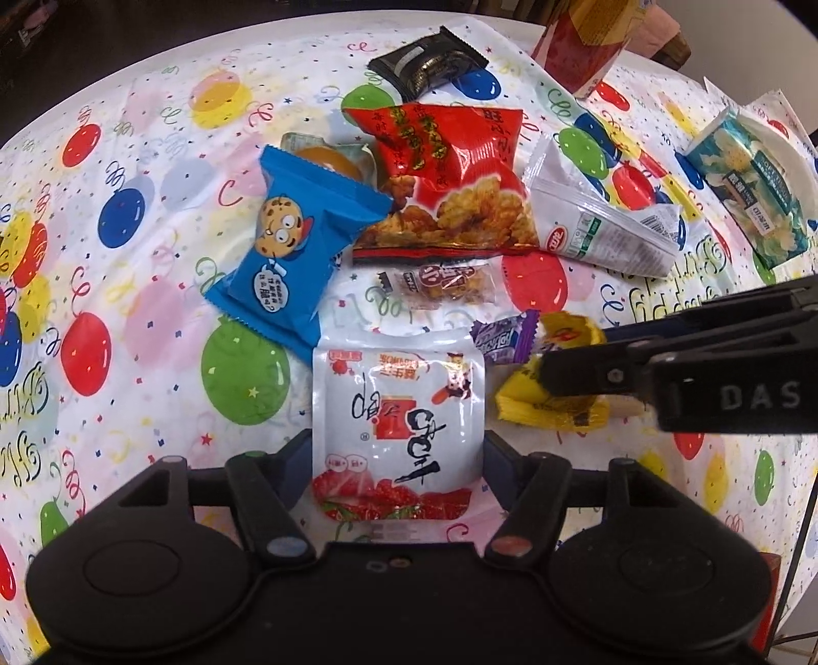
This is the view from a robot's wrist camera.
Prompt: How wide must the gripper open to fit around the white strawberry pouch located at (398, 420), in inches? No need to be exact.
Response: About 3 inches.

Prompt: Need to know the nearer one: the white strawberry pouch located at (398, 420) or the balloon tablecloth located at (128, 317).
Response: The white strawberry pouch.

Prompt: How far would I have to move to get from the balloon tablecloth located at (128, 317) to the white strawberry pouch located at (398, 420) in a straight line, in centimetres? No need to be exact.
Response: About 16 centimetres.

